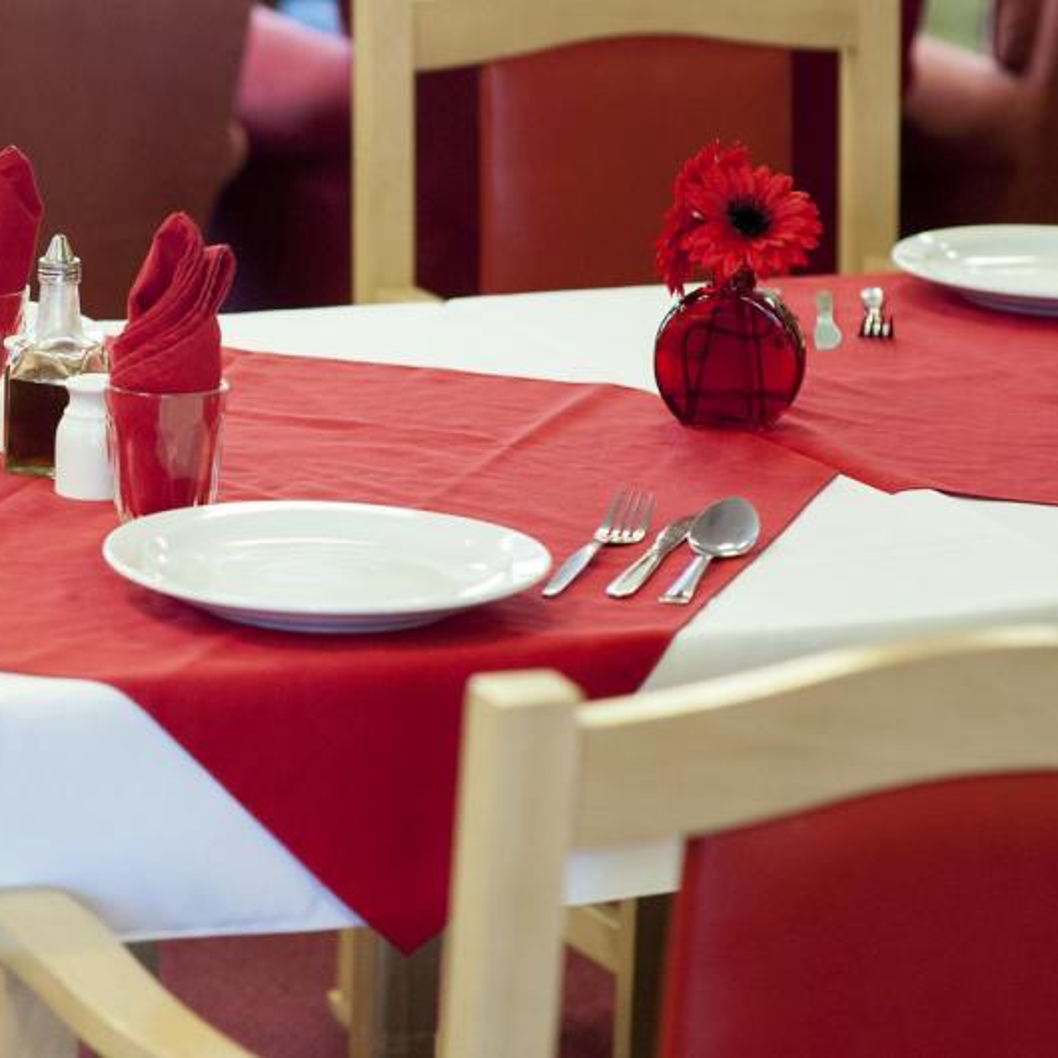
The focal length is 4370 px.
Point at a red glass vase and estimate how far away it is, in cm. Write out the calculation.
Location: (731, 356)
Endpoints: (681, 422), (775, 292)
Size in the image = sqrt((775 - 681)^2 + (422 - 292)^2) = 160 px
True size: about 10.9 cm
Depth = focal length * true size / size in the image = 4370 * 10.9 / 160 = 297.7 cm
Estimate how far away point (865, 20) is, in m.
3.801
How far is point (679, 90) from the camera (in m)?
3.844
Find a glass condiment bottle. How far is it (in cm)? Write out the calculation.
Location: (46, 362)
Endpoints: (22, 472), (66, 236)
Size in the image = sqrt((66 - 22)^2 + (472 - 236)^2) = 240 px
True size: about 15.7 cm
Depth = focal length * true size / size in the image = 4370 * 15.7 / 240 = 285.9 cm
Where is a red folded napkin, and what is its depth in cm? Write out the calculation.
Location: (174, 314)
Endpoints: (156, 390), (196, 222)
Size in the image = sqrt((196 - 156)^2 + (390 - 222)^2) = 173 px
True size: about 10.8 cm
Depth = focal length * true size / size in the image = 4370 * 10.8 / 173 = 272.8 cm
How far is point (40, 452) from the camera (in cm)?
285.8
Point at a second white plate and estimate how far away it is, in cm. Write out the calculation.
Location: (326, 561)
Endpoints: (102, 551), (545, 571)
Size in the image = sqrt((545 - 102)^2 + (571 - 551)^2) = 443 px
True size: about 26.8 cm
Depth = focal length * true size / size in the image = 4370 * 26.8 / 443 = 264.4 cm
